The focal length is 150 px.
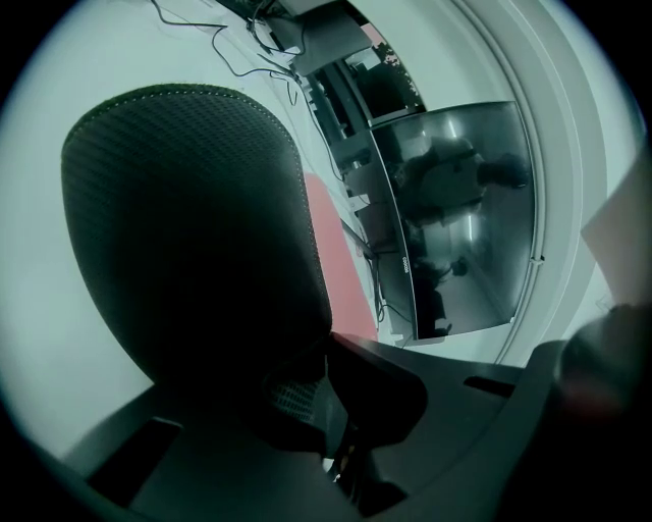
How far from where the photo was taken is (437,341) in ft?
1.955

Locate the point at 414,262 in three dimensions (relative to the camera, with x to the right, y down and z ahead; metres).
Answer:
(0.215, 0.009, 0.347)

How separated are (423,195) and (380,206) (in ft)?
0.494

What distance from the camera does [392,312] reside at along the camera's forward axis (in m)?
0.588

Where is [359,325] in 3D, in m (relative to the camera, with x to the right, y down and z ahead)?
(0.064, 0.127, 0.279)

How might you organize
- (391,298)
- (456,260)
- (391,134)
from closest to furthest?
(391,134)
(456,260)
(391,298)

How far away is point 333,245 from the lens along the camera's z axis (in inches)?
10.14

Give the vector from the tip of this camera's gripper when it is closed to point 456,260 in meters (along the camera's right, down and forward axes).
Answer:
(0.305, -0.050, 0.196)

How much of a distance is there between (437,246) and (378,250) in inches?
7.29

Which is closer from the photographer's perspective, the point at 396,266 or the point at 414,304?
the point at 414,304

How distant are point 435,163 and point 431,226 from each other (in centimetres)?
13.2

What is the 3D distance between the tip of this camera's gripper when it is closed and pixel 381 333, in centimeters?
46.6

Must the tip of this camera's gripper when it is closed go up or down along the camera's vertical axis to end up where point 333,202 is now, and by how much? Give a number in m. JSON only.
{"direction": "up", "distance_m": 0.173}

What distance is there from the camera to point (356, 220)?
0.456 meters

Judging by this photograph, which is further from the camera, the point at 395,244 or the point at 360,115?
the point at 360,115

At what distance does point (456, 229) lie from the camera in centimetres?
27.9

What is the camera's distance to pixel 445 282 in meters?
0.341

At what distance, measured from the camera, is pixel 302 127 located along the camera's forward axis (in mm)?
252

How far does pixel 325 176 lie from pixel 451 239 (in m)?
0.311

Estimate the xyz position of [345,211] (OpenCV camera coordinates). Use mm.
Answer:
(51, -120, 382)

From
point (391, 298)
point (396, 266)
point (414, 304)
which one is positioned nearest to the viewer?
point (414, 304)

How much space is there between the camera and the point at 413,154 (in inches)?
9.68

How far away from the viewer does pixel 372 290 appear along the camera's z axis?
44.4 cm

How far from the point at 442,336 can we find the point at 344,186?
591 millimetres

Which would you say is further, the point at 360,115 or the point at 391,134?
the point at 360,115

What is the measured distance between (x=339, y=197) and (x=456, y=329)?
55.0cm
